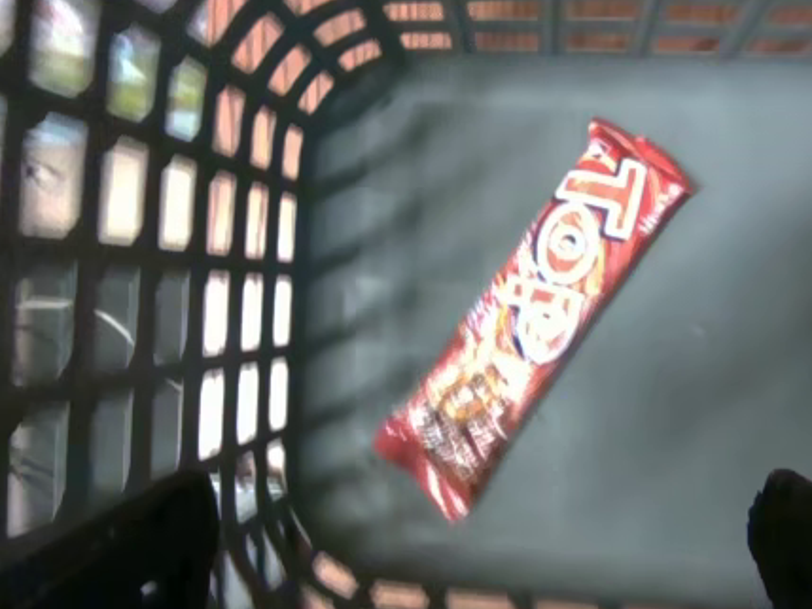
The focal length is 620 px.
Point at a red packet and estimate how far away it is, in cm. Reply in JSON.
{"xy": [445, 435], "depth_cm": 26.2}
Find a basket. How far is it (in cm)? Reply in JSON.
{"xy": [226, 142], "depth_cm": 21.3}
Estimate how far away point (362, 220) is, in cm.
28.0
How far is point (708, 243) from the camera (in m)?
0.265
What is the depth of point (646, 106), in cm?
26.7
